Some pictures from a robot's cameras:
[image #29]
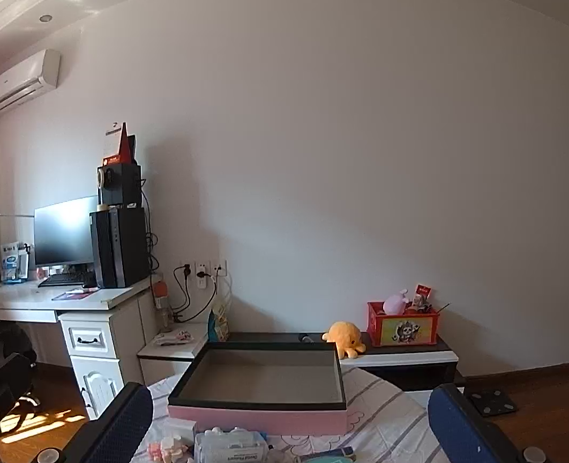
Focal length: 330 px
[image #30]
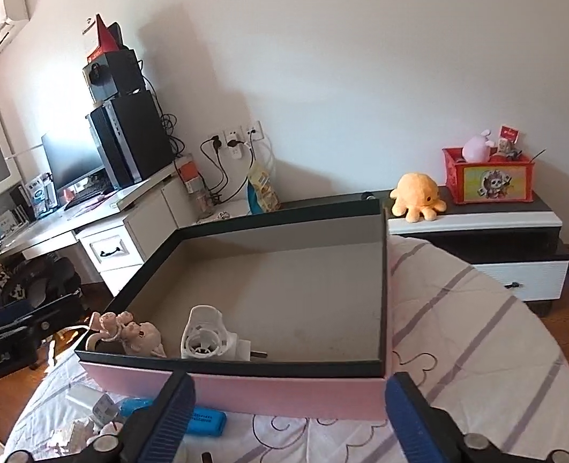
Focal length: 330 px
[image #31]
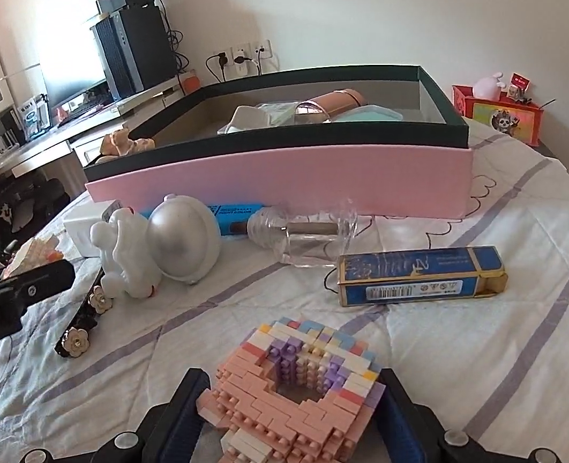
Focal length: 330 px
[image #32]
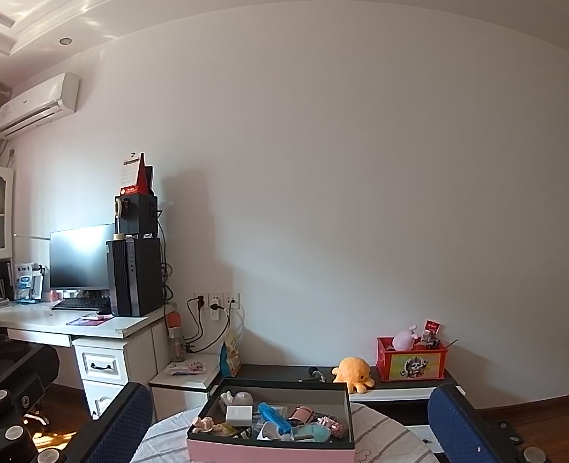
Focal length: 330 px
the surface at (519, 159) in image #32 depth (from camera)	1.58m
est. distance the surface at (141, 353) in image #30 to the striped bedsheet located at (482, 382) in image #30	0.29m
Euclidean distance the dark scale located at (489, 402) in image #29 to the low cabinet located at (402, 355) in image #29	0.72m
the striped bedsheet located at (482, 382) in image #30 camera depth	0.18m
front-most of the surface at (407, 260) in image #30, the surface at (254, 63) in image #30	the surface at (407, 260) in image #30
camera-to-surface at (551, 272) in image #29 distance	1.55m
